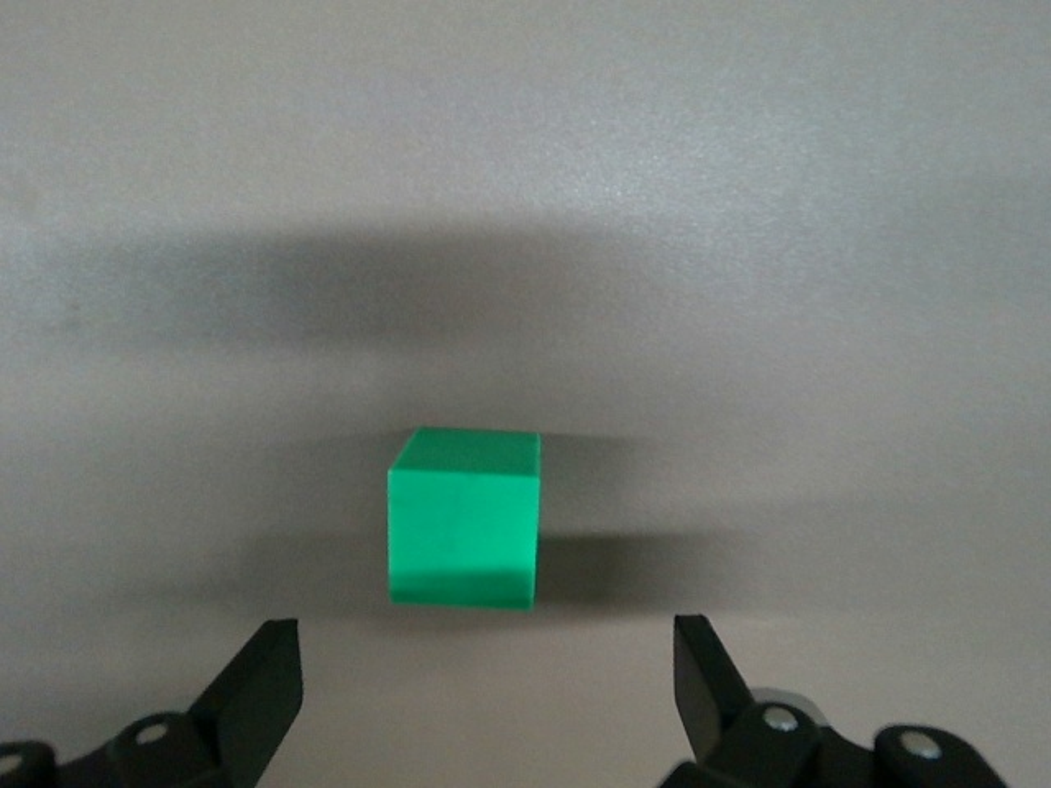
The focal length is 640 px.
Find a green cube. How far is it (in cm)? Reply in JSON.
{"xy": [467, 517], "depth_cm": 15.0}
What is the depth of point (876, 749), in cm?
9.7
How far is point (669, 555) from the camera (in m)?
0.189
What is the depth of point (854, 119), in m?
0.159
